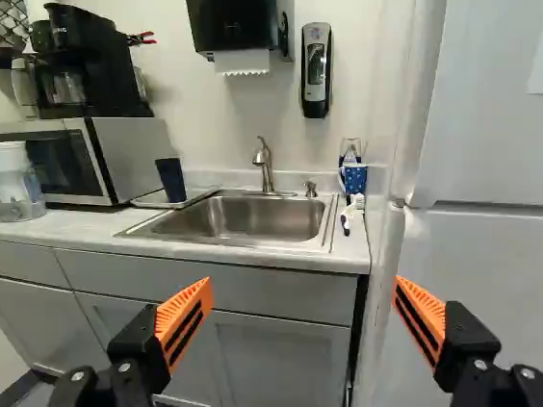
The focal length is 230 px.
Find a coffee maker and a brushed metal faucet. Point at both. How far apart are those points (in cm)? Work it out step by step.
Coffee maker: pixel (83, 72), depth: about 78.3 cm
Brushed metal faucet: pixel (263, 159), depth: about 77.4 cm
Difference across the image: about 72.1 cm
Depth difference = 78.3 - 77.4 = 0.9 cm
Distance = sqrt(difference across the image^2 + depth difference^2) = sqrt(72.1^2 + 0.9^2) = 72.1 cm
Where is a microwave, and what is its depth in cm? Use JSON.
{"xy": [87, 160], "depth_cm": 74.8}
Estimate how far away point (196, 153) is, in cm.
111.5
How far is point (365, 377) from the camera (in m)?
0.502
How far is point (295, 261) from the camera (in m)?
0.534
